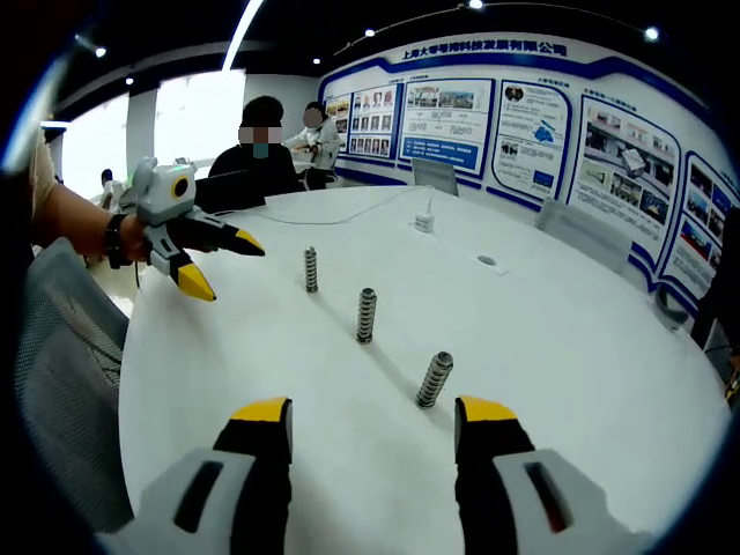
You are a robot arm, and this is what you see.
Query: How far into the scene is the surface at (475, 179), counting from the camera?
Result: It's about 201.7 centimetres away.
Query: The surface at (449, 109) — depth?
Result: Somewhere near 191.5 centimetres.
Query: camera to the surface at (392, 463) distance pls
Result: It's roughly 13.6 centimetres from the lens.
